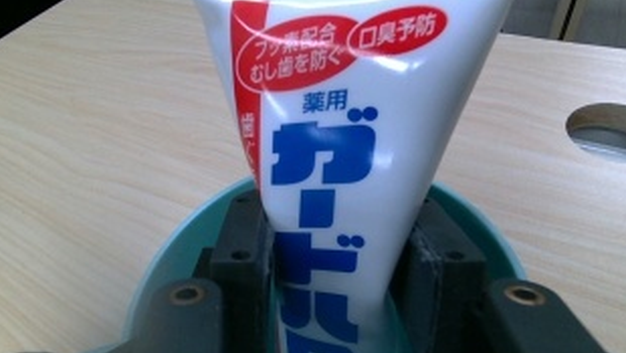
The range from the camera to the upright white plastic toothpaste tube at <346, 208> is 0.075 meters.
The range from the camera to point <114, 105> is 0.335 meters.
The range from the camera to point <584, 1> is 1.242 meters.
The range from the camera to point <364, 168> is 0.071 meters.
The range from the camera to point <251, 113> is 0.074 meters.
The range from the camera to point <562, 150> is 0.249 meters.
